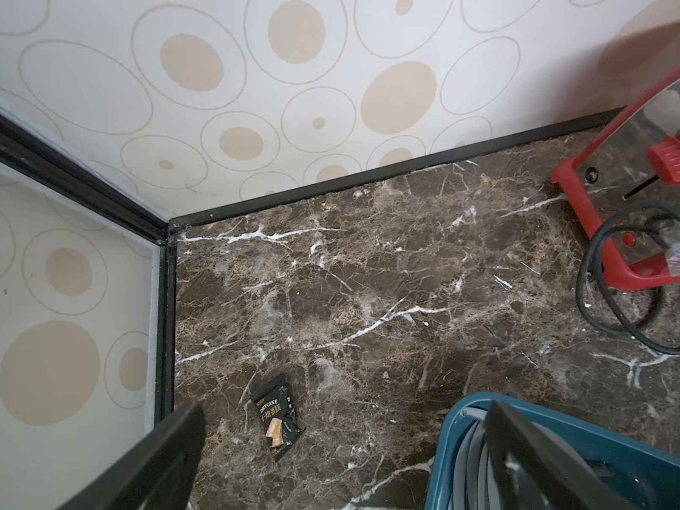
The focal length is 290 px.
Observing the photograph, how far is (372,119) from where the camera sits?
407mm

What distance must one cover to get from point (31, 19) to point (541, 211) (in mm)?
587

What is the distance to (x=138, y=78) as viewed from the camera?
0.301 metres

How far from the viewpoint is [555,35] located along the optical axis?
34.6cm

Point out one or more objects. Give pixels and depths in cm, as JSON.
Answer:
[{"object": "counter", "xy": [382, 286], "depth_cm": 40.6}]

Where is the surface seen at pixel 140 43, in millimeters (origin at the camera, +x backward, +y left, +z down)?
(-273, 188, -187)

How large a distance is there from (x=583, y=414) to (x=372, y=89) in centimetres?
44.7

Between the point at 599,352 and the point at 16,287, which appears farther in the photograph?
the point at 599,352

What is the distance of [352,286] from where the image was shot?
1.349 ft

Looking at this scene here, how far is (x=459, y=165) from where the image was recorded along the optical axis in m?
0.449

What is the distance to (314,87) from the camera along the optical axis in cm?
34.9

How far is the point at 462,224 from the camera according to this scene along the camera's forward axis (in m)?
0.418

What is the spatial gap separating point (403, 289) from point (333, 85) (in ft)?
0.868

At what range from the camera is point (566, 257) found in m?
0.382

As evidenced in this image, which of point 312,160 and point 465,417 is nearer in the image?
point 465,417

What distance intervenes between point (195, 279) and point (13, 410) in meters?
0.217

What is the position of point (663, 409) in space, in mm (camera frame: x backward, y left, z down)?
(-316, -369, 164)

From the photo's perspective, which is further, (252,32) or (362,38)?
(362,38)
